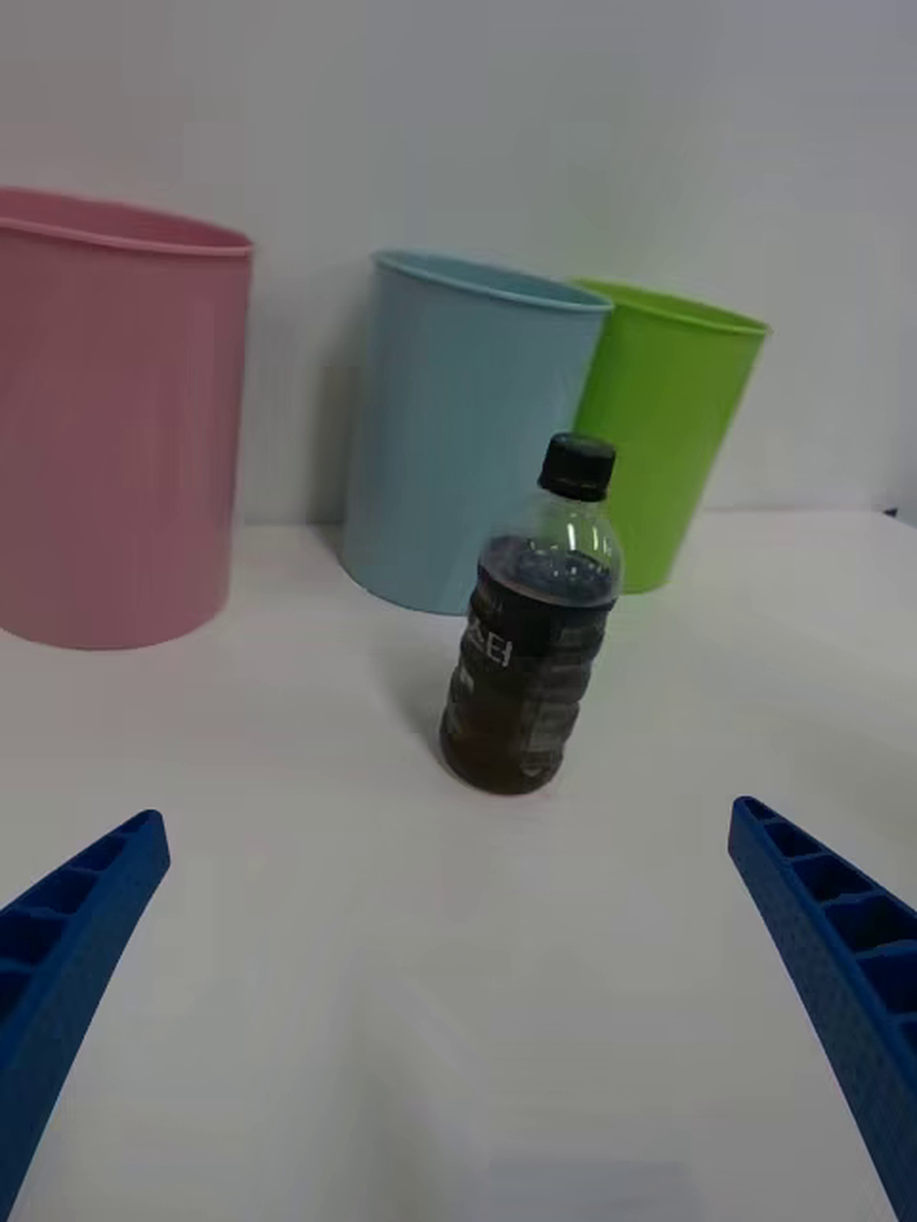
Q: If you stood in front of the camera looking at it, would the bright green bin @ (x=669, y=455) be on your right?
A: No.
Q: Would shoving the bright green bin @ (x=669, y=455) rightward bring it closer to the middle of the picture?
A: No.
